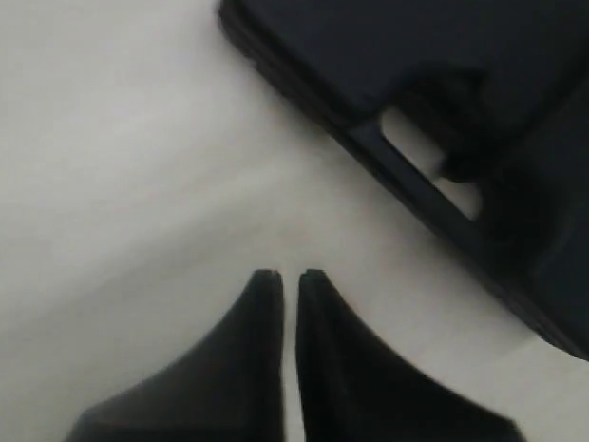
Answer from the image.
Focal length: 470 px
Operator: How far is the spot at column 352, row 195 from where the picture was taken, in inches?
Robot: approximately 10.1 inches
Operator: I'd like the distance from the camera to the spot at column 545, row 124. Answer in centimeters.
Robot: approximately 20.6 centimeters
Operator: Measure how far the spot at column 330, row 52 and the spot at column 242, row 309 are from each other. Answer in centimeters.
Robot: approximately 12.4 centimeters
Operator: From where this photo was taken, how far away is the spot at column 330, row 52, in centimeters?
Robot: approximately 18.1 centimeters
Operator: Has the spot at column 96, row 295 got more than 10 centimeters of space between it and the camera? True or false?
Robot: true
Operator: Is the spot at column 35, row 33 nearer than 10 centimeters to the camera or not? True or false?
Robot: false
